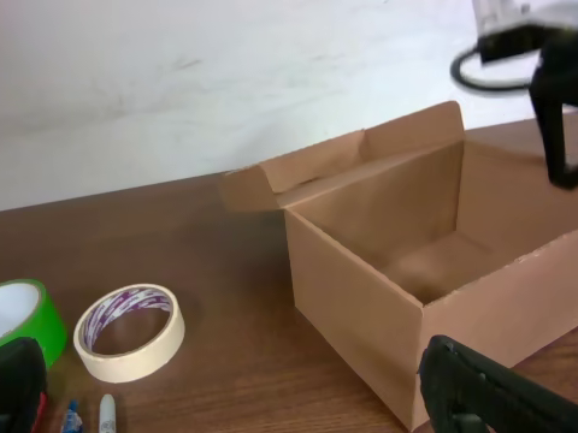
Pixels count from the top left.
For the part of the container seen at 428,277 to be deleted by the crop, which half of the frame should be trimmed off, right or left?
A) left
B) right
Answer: B
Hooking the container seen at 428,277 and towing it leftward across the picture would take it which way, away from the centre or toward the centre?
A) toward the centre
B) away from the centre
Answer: A
